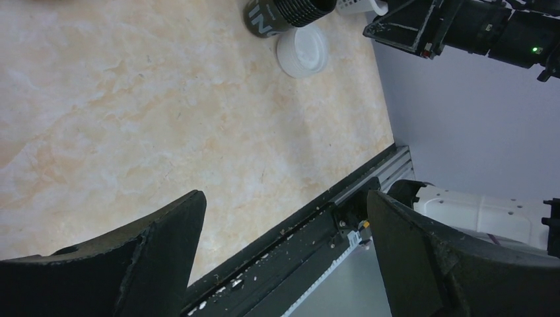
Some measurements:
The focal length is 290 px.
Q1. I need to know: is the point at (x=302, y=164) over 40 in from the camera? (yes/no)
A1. No.

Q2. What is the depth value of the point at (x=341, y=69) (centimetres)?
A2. 66.9 cm.

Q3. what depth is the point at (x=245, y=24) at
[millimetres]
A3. 488 mm.

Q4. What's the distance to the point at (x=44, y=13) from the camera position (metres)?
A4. 0.307 m.

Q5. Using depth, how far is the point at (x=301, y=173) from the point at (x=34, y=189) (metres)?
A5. 0.399 m.

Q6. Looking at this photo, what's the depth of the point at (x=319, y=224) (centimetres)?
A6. 58.6 cm.

